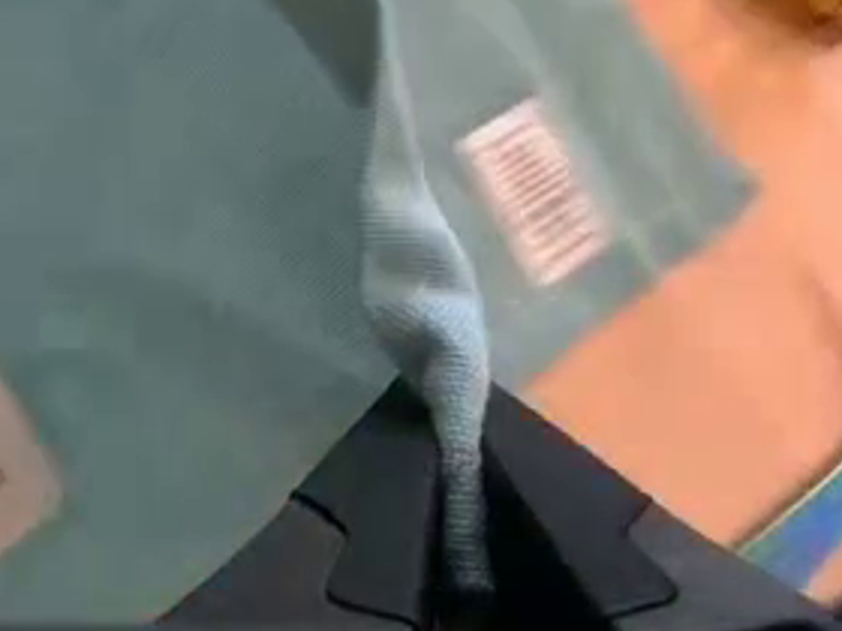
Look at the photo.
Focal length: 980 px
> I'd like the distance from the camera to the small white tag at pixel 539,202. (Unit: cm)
24.4 centimeters
